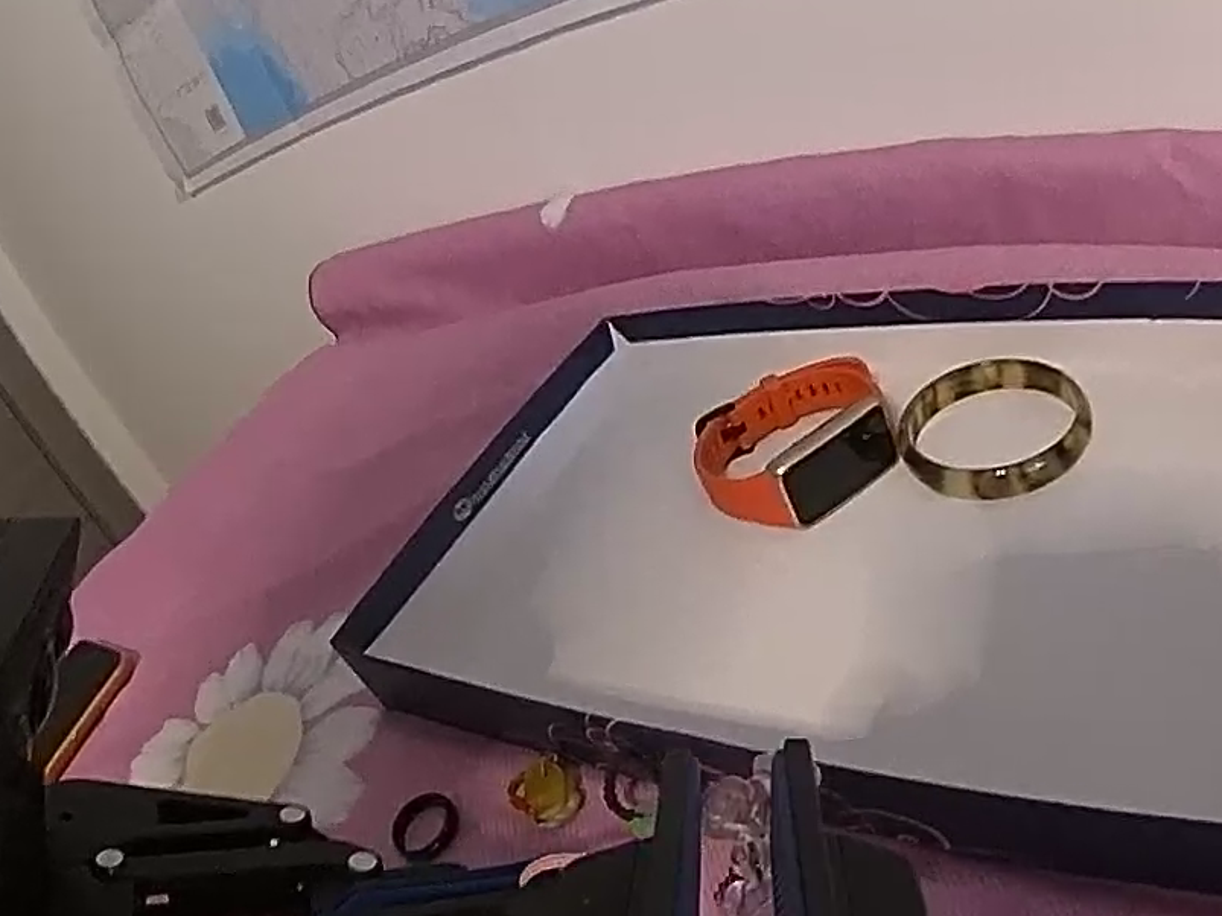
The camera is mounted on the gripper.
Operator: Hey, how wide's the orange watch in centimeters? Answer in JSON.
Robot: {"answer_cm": 6.1}
